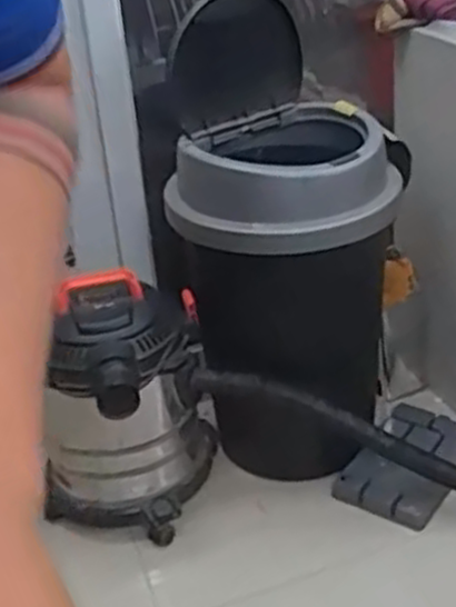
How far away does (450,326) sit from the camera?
1.521 m

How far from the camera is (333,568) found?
132.5 centimetres

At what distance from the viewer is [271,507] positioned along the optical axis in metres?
1.429

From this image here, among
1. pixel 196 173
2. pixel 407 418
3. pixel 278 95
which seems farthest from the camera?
pixel 407 418

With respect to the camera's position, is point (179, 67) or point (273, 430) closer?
point (179, 67)

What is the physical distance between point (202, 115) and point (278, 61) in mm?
178

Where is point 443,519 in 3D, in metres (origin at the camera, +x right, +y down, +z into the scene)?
(0.352, 0.353, 1.364)

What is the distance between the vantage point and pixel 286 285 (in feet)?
4.185

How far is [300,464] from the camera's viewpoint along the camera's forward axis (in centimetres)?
146.3

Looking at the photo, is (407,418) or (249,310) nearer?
(249,310)

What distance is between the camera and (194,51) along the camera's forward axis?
1309 mm

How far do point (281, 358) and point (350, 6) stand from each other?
3.137ft

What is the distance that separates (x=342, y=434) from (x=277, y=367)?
0.237m

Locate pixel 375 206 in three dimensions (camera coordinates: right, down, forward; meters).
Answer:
(0.209, -0.138, 1.177)

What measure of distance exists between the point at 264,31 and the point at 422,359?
71.4cm

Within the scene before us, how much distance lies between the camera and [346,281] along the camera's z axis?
4.182ft

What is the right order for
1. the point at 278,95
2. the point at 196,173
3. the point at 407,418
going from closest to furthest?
the point at 196,173 < the point at 278,95 < the point at 407,418

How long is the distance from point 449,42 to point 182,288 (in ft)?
1.904

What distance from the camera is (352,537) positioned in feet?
4.478

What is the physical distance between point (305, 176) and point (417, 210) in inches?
15.21

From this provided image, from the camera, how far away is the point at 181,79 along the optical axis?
1.300 meters

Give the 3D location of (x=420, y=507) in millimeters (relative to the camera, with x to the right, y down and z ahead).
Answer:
(314, 332, 1359)
